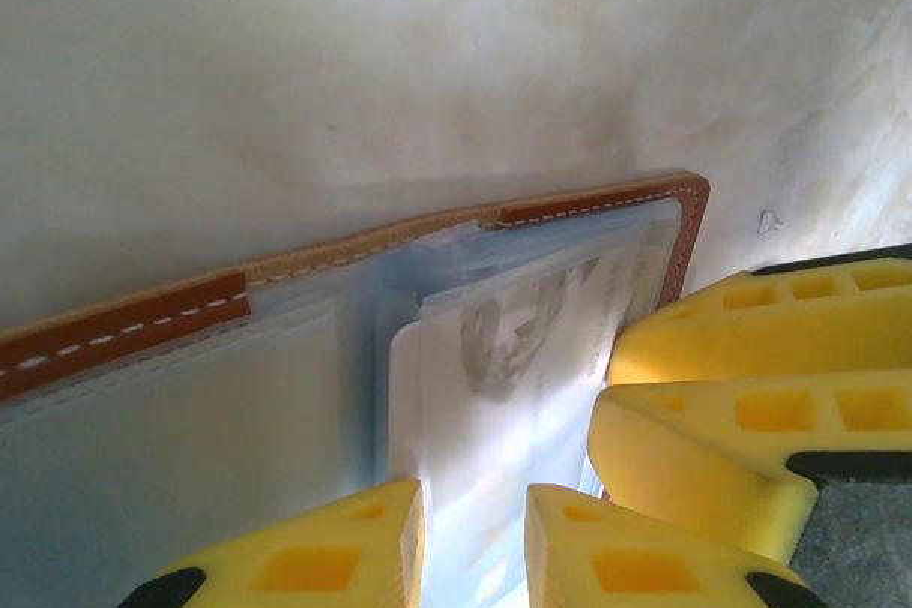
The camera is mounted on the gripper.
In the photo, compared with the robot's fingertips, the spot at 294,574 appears lower.
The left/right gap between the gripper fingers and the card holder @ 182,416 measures 1.5 inches left.
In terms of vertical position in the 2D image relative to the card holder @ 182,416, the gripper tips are further down.
